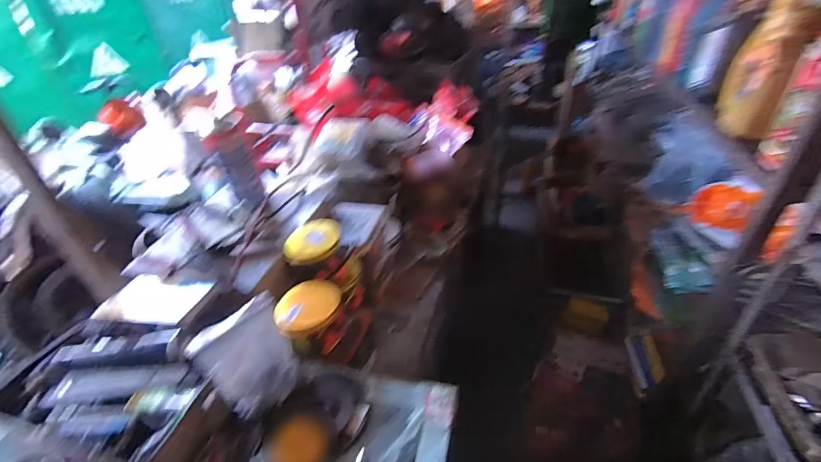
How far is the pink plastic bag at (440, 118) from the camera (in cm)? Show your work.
Edges: (472, 91), (424, 142)
Physical size ≈ 18.4 cm
Size in the image = √((472 − 424)² + (142 − 91)²) = 70 px
Focal length ≈ 390 px
Distance from the camera = focal length × physical size ÷ size in the image = 390 × 18.4 ÷ 70 = 102.5 cm
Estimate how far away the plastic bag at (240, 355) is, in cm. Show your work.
Edges: (184, 357), (274, 299)
Physical size ≈ 12.3 cm
Size in the image = √((274 − 184)² + (357 − 299)²) = 107 px
Distance from the camera = focal length × physical size ÷ size in the image = 390 × 12.3 ÷ 107 = 44.8 cm
